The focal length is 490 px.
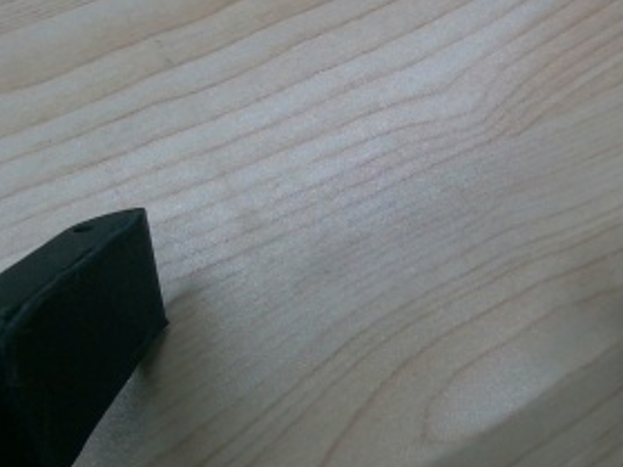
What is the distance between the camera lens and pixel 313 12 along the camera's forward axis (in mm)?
128

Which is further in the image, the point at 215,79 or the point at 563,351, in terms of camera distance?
the point at 215,79

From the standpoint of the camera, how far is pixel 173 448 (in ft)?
0.30

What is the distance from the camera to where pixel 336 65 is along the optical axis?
12.1 centimetres

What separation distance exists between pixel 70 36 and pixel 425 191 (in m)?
0.10

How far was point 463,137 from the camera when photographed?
11.0 cm

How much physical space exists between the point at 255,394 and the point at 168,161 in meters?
0.06

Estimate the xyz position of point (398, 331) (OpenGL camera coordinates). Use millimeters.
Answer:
(17, -19, -94)

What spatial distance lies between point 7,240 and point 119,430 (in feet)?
0.16

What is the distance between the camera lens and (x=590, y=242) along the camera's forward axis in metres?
0.10

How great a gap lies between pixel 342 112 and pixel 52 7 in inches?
3.23

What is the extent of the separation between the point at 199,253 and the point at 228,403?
0.103 feet

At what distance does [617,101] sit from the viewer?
110 millimetres

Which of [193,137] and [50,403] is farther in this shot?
[193,137]

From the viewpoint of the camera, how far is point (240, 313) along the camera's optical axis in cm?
9.9

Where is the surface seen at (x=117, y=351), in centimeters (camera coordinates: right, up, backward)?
(-2.9, -1.8, -7.8)

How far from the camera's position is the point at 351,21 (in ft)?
0.41

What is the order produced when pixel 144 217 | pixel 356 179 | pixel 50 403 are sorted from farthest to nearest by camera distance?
pixel 356 179, pixel 144 217, pixel 50 403

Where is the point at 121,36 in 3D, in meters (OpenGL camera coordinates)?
(-0.047, 0.050, -0.130)

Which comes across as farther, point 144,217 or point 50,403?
point 144,217

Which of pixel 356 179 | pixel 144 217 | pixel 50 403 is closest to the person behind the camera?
pixel 50 403

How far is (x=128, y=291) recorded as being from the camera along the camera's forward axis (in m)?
0.08

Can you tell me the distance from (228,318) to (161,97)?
0.06 metres
